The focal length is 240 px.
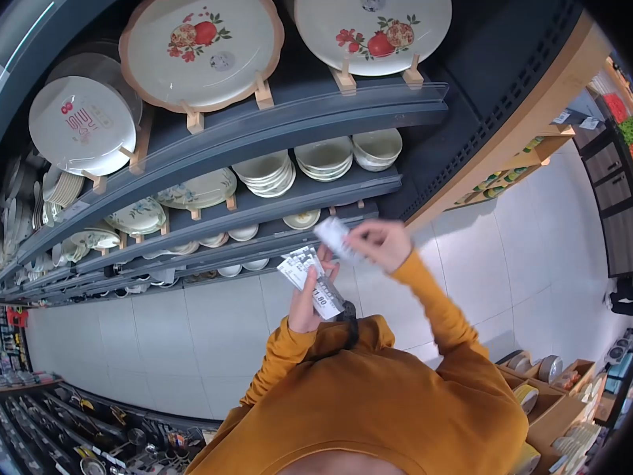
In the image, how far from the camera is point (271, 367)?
37.3 cm

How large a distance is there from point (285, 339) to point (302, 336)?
0.029 metres

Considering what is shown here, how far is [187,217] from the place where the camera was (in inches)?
22.96

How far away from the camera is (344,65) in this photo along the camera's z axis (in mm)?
254

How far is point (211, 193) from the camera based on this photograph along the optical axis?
0.563 m

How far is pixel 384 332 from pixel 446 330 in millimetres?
266

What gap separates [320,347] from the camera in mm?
534

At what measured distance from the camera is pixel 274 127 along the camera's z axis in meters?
0.285

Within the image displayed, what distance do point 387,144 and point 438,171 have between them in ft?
0.521

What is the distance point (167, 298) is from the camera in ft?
4.902

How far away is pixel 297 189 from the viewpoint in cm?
56.1

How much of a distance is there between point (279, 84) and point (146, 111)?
0.765 ft

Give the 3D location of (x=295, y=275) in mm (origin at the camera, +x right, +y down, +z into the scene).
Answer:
(-32, 58, 367)

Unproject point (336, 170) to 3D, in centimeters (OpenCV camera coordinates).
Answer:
(4.3, -14.2, 50.1)

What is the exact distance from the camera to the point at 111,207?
315 millimetres

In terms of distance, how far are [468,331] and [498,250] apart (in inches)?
61.94

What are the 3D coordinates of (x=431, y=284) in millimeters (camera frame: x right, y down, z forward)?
(177, 70, 338)
